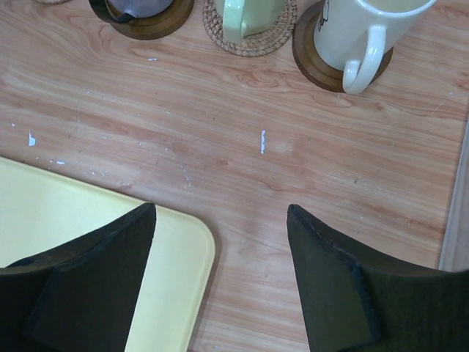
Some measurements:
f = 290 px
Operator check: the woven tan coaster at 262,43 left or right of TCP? Right
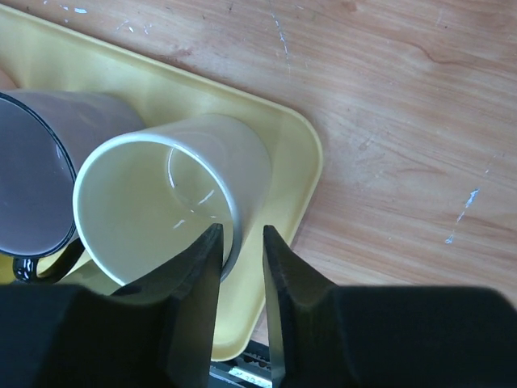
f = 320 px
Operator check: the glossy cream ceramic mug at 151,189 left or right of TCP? Left
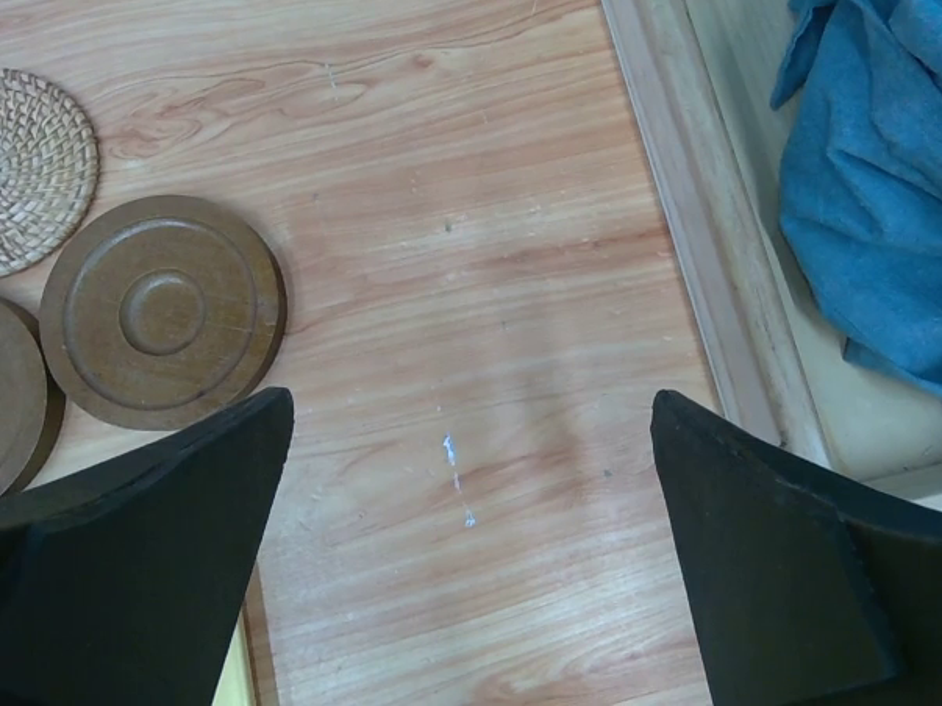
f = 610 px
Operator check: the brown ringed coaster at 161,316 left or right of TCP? Left
